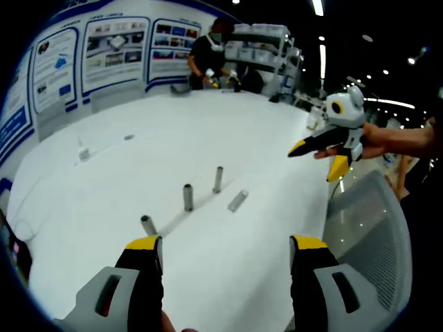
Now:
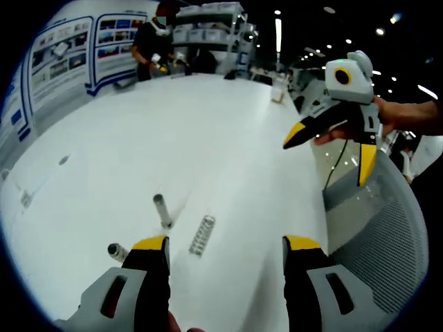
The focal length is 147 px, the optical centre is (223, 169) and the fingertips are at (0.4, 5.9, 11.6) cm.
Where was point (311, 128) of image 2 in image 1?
[310, 144]
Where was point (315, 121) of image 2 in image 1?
[314, 140]
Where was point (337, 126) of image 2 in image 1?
[334, 146]
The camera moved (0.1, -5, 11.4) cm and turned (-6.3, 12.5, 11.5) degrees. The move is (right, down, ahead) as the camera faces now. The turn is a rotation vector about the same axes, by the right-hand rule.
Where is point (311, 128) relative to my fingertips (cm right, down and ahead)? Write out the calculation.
Match in image 1: (310, 144)
Lens distortion: too large to triangulate
Depth by eye ≈ 18.1 cm
Right of the camera ≈ 12.8 cm
Down from the camera ≈ -6.0 cm
From the fingertips = (right, down, depth) - fingertips = (12.8, -6.0, 18.1) - (0.4, 5.9, 11.6) = (12.4, -11.9, 6.5) cm
Would the fingertips close on that exact spot? no
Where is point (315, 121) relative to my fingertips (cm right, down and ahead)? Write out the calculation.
Match in image 1: (314, 140)
Lens distortion: too large to triangulate
Depth by eye ≈ 17.6 cm
Right of the camera ≈ 13.4 cm
Down from the camera ≈ -7.0 cm
From the fingertips = (right, down, depth) - fingertips = (13.4, -7.0, 17.6) - (0.4, 5.9, 11.6) = (13.0, -12.9, 6.0) cm
Would the fingertips close on that exact spot? no
